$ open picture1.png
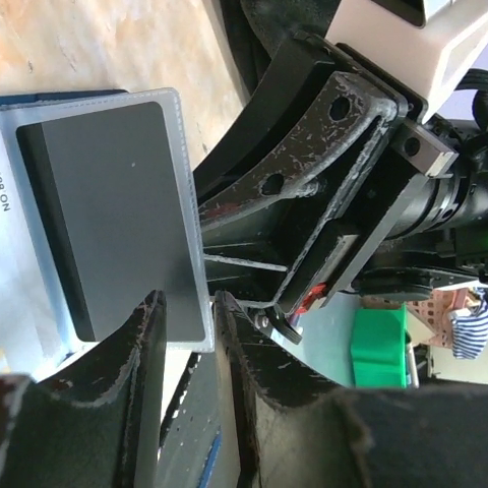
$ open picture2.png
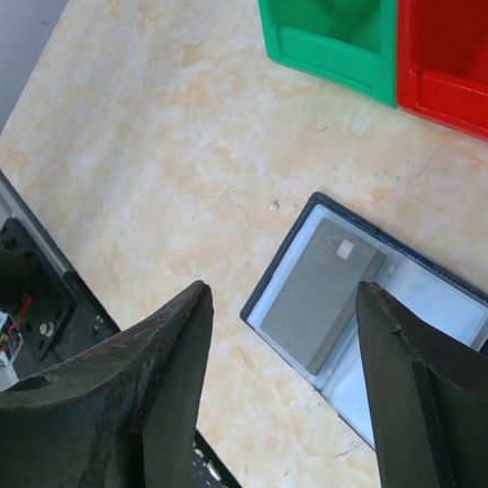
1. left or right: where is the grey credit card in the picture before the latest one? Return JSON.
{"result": "left"}
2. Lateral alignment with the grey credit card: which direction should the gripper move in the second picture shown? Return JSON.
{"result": "right"}
